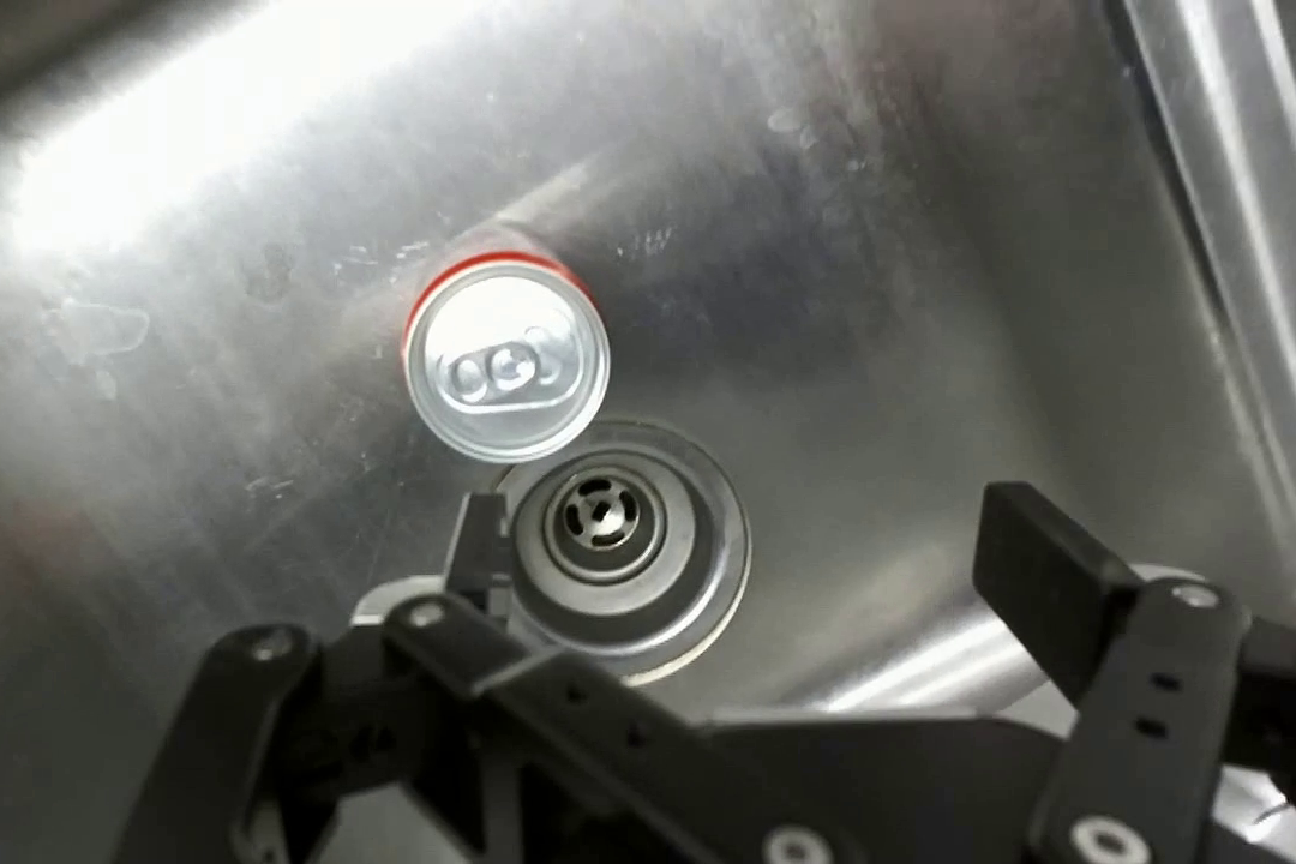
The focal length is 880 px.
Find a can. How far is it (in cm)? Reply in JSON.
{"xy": [508, 352], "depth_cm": 23.0}
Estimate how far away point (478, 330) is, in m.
0.228
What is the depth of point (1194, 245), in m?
0.223
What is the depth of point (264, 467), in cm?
33.8
